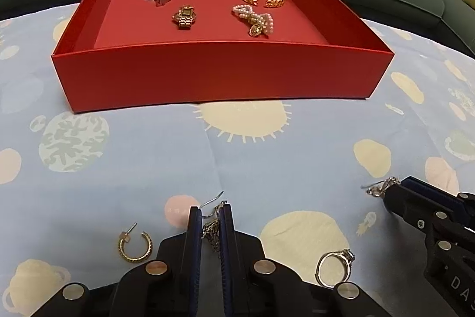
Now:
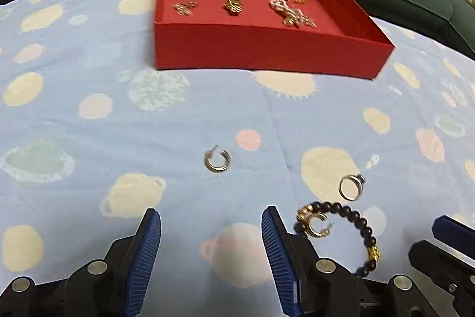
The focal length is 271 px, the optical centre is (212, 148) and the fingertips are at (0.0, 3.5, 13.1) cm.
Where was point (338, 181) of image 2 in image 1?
[315, 261]
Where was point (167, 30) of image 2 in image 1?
[76, 61]
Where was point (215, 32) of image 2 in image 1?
[147, 56]
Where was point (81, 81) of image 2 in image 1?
out of view
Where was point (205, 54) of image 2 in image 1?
[135, 87]
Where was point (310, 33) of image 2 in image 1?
[281, 44]
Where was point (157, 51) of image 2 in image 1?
[65, 90]
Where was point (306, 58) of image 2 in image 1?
[275, 79]
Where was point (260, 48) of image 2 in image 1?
[211, 71]
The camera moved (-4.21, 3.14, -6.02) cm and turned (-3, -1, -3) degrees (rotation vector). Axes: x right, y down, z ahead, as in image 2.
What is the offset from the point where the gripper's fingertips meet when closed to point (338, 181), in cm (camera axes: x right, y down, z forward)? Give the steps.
Match in image 1: (315, 261)
Lens distortion: too large to triangulate
Depth by eye ~ 18.7 cm
Right of the camera ~ 9.5 cm
Down from the camera ~ 2.4 cm
Offset = (right, down, depth) - fingertips = (9.5, 2.4, 18.7) - (0.0, 3.5, 13.1) = (9.5, -1.1, 5.6) cm
If I closed now, would that point be between the fingertips? no
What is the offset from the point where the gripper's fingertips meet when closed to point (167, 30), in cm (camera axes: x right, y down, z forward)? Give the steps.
Match in image 1: (76, 61)
Lens distortion: too large to triangulate
Depth by eye ~ 19.3 cm
Right of the camera ~ -3.5 cm
Down from the camera ~ -9.1 cm
Offset = (right, down, depth) - fingertips = (-3.5, -9.1, 19.3) - (0.0, 3.5, 13.1) = (-3.5, -12.6, 6.2) cm
If I closed now, would that point be between the fingertips? no
